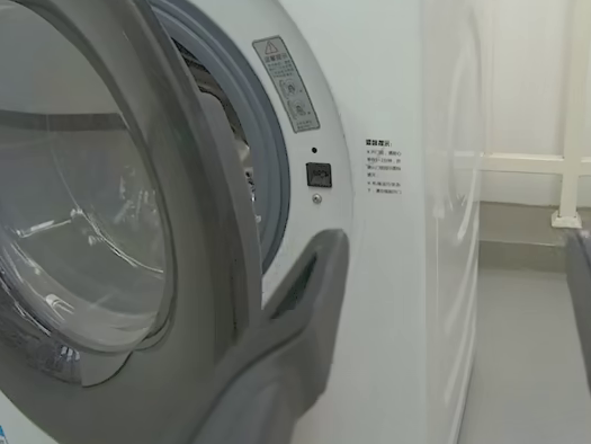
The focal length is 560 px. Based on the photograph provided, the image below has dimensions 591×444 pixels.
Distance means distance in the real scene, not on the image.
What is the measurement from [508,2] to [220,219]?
3.458ft

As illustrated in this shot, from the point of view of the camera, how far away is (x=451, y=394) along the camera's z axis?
67.5 centimetres

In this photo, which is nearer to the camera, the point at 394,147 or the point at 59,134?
the point at 394,147

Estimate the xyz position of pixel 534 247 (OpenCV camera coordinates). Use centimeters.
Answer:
(50.8, 6.2, 114.4)

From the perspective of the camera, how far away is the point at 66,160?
2.005 ft

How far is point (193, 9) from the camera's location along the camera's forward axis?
0.47 meters

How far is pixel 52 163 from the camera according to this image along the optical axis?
24.28 inches

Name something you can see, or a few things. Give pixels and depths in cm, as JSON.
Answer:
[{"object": "white railing", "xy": [588, 33], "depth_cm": 102.0}]

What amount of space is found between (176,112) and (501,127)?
1078mm

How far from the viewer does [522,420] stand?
794mm

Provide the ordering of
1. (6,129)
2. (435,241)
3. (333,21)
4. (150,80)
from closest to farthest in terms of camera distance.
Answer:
(150,80), (333,21), (435,241), (6,129)

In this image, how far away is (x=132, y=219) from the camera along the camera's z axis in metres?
0.60

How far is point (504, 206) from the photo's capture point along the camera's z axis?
1.28 m

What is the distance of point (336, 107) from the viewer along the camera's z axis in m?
0.45

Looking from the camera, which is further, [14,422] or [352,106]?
[14,422]

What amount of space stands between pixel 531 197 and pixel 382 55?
3.287 feet

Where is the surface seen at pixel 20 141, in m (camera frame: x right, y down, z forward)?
(-0.263, -0.082, 0.605)

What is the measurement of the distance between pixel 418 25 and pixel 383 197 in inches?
5.55
